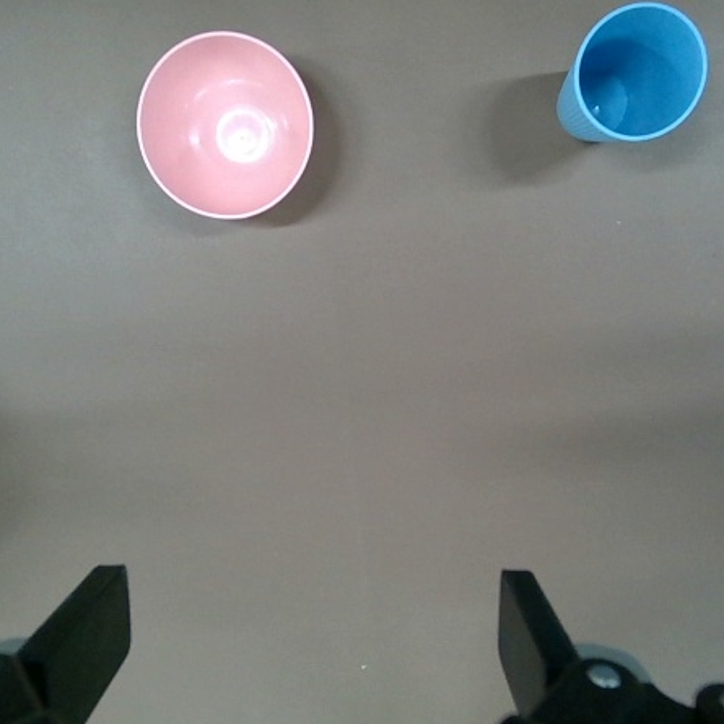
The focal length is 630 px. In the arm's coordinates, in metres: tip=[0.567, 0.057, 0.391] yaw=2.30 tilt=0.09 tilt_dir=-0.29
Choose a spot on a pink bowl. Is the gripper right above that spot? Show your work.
Pink bowl: pixel (225, 119)
Where the gripper would land: (381, 347)
Offset right in the picture ≈ -0.126 m
Offset up in the picture ≈ 0.193 m
Picture right, in the arm's axes = (cos(yaw), sin(yaw)) = (cos(2.30), sin(2.30)) = (-0.666, 0.746)
Picture up, in the arm's axes = (-sin(yaw), cos(yaw)) = (-0.746, -0.666)
Move = offset right × picture right + offset up × picture up = -0.126 × (-0.666, 0.746) + 0.193 × (-0.746, -0.666) = (-0.060, -0.223) m
New position = tip + move = (0.567, 0.057) + (-0.060, -0.223) = (0.507, -0.166) m
Length of the move = √((-0.060)² + (-0.223)²) = 0.231 m
Lined up (within 0.02 m)? 0.231 ≥ 0.02, so no
